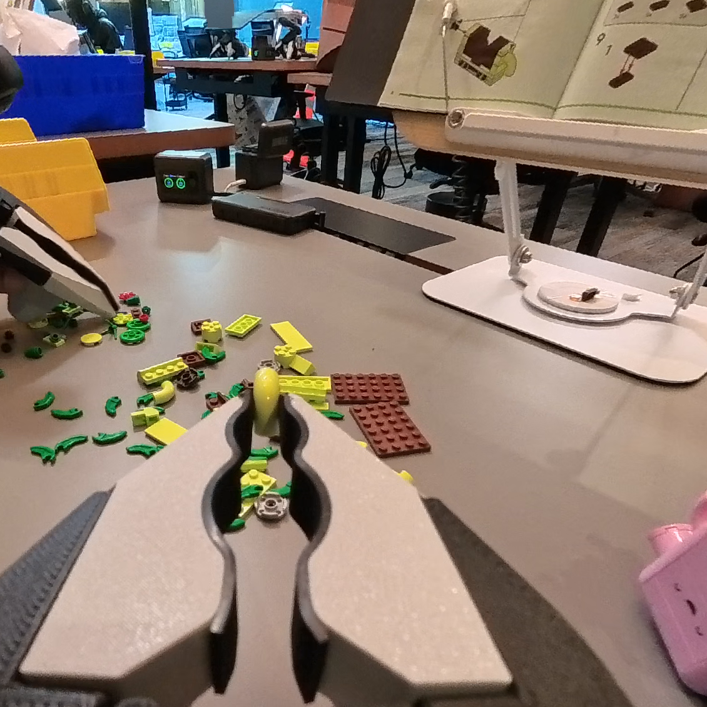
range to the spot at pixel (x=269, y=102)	367.6 cm
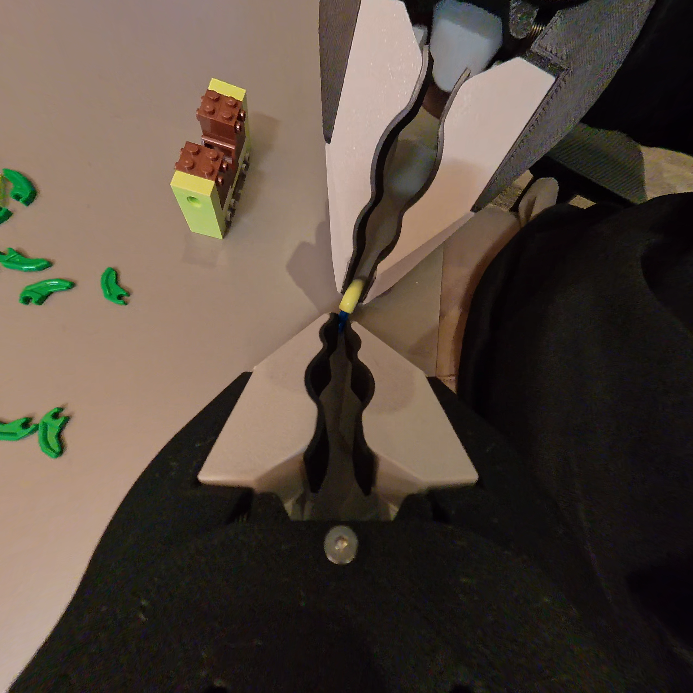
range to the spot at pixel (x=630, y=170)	30.0 cm
